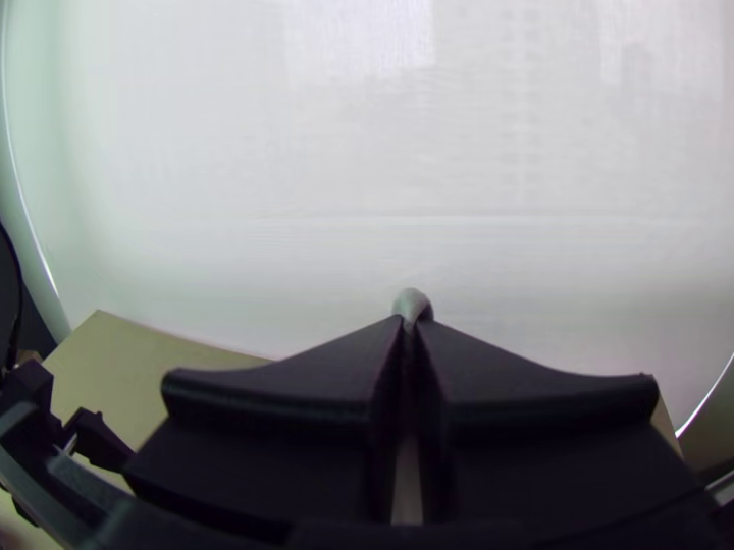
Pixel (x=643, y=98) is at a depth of 256 mm.
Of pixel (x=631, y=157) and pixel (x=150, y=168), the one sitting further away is pixel (x=150, y=168).
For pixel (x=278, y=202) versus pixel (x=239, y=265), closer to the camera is pixel (x=278, y=202).
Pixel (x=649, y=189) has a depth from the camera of 307 mm.
